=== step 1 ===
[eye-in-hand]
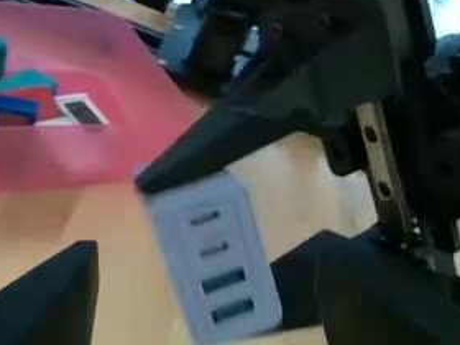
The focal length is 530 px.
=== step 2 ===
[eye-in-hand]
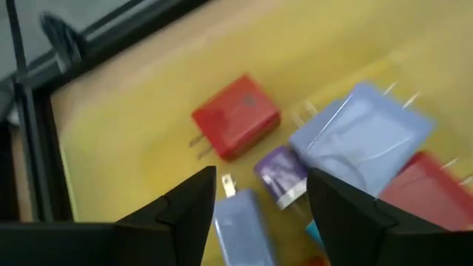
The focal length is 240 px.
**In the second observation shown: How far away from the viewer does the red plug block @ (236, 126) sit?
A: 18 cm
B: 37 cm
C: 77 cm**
A

